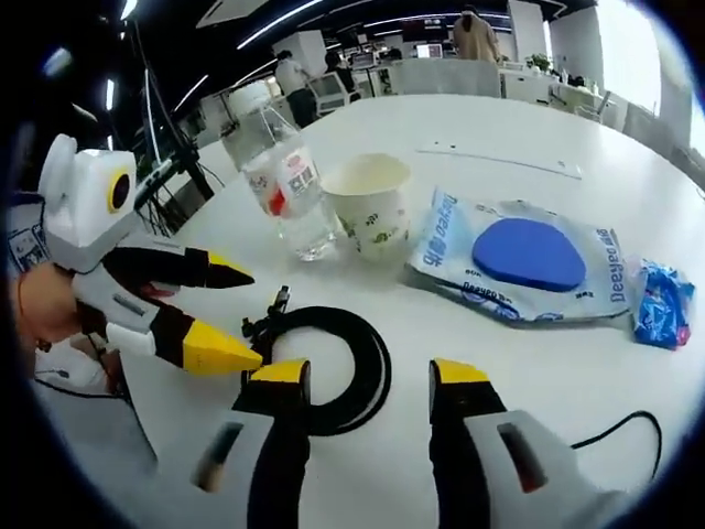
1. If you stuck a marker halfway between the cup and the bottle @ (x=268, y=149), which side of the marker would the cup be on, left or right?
right
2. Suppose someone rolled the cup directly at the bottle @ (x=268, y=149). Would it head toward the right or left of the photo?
left
